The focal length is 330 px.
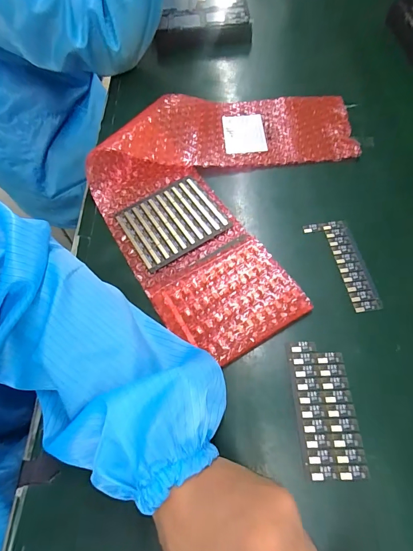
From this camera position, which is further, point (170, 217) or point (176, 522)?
point (170, 217)

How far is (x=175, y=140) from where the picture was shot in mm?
388

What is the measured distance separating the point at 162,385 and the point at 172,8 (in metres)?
0.576

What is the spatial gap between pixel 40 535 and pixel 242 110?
470 mm

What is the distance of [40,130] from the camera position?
59.7 centimetres

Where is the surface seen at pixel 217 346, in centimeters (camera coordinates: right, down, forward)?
(0.9, 6.0, 28.2)

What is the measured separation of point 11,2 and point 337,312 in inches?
20.58

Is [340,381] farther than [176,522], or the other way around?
[340,381]

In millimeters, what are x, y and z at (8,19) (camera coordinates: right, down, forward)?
(-252, -326, 408)

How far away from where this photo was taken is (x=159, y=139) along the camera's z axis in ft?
1.244

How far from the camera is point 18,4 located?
0.396m

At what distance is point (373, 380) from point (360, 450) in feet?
0.186

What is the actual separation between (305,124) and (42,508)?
0.459 metres

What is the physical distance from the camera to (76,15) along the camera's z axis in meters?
0.398

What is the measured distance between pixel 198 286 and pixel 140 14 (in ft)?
1.210

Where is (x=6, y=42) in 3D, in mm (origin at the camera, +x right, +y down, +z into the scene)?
(-274, -318, 439)

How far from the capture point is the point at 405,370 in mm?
273

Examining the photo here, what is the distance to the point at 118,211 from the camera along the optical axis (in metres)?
0.363

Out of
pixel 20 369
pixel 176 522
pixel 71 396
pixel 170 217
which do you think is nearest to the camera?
pixel 176 522

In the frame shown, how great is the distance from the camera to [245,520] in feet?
0.573

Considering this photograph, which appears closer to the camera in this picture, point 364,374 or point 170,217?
point 364,374

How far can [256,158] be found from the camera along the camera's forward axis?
384 millimetres

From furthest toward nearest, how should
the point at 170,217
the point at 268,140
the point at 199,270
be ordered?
the point at 268,140
the point at 170,217
the point at 199,270
